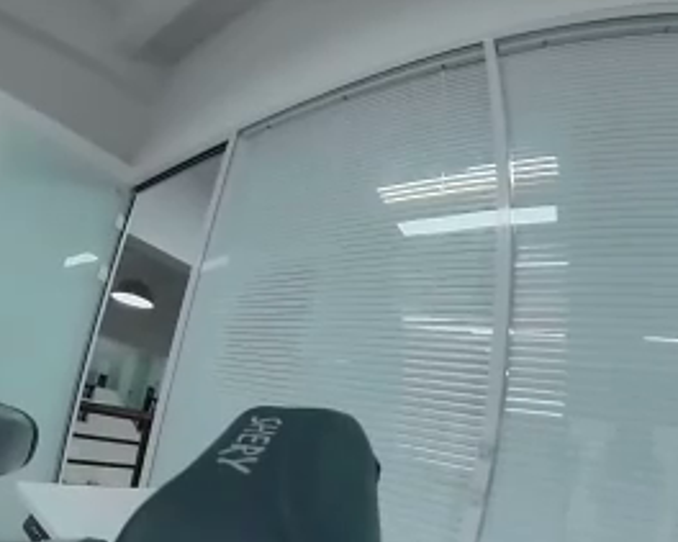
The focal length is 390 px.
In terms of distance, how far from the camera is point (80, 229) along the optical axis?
189.0 centimetres

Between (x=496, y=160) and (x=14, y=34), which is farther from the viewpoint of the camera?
(x=14, y=34)

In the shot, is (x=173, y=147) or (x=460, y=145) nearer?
(x=460, y=145)

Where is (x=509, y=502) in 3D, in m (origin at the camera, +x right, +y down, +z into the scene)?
(0.372, 0.448, 0.699)

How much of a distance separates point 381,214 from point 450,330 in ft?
1.38

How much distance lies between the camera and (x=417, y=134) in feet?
4.14

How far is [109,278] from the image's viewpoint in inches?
78.55

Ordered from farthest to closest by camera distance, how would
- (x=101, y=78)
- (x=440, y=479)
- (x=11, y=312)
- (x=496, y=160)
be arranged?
(x=101, y=78), (x=11, y=312), (x=496, y=160), (x=440, y=479)

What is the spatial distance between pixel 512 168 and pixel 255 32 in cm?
183.6

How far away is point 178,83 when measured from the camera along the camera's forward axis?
2.45 meters

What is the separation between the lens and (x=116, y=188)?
83.59 inches

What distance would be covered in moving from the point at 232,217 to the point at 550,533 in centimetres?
143.9

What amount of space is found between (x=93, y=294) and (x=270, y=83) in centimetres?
146.5

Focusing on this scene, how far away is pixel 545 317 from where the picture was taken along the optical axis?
84.4 centimetres

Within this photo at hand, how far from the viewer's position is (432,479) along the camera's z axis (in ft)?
2.61

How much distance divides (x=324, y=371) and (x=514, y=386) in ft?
1.60

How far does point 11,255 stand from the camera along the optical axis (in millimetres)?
1541

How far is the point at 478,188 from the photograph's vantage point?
1.07 metres

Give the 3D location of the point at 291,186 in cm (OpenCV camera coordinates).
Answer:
(-16.8, -31.5, 144.0)

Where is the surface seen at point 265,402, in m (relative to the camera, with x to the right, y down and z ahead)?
(-0.209, 0.386, 1.086)

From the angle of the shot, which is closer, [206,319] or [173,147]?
[206,319]

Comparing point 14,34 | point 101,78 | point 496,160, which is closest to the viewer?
point 496,160

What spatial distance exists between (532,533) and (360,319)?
656 mm
